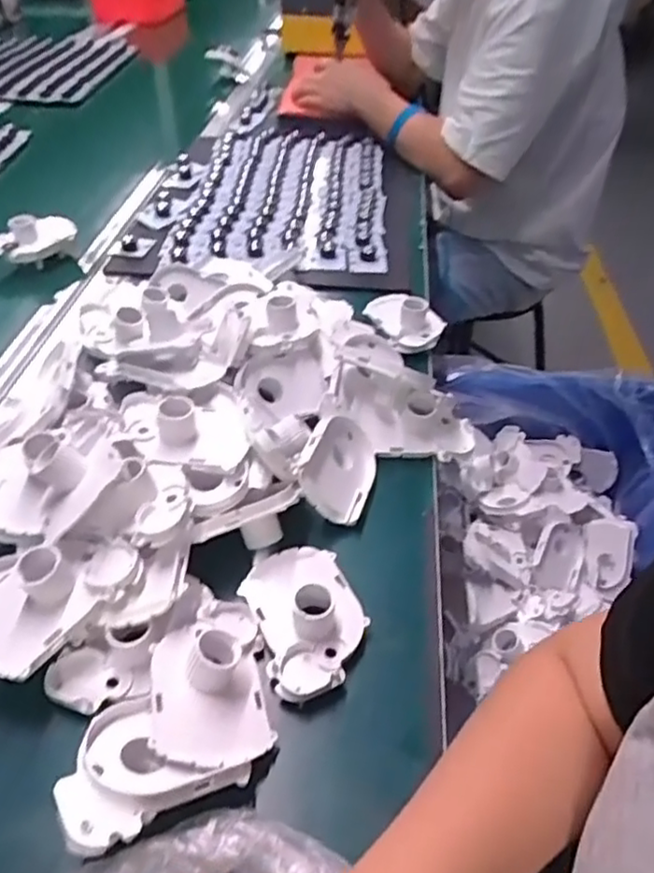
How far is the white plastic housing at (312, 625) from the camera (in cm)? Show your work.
Opposite edges: (275, 553), (331, 691)
True size ~ 9.6 cm
Size in pixels = sqrt((331 - 275)**2 + (691 - 553)**2) = 149 px
Focal length ~ 660 px
Distance = focal length * true size / size in pixels = 660 * 9.6 / 149 = 42.5 cm
